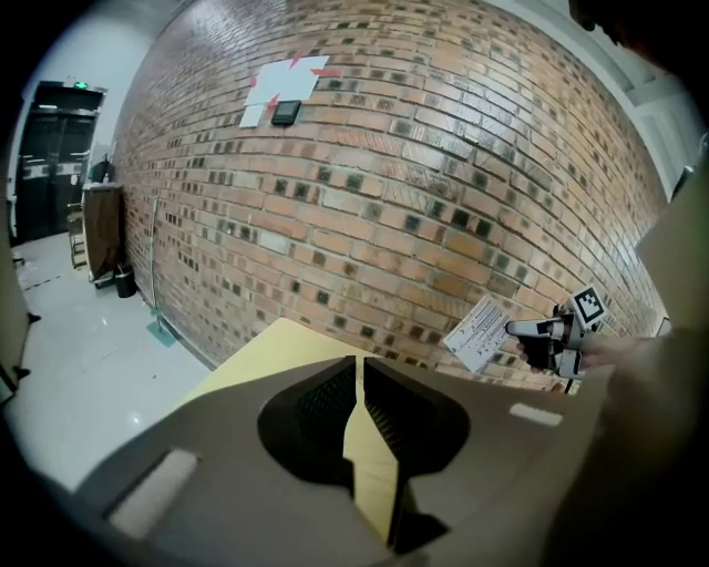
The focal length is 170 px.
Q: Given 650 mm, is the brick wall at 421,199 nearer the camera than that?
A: Yes
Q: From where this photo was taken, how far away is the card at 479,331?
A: About 279 mm from the camera.
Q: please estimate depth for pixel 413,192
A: 399 mm or so.
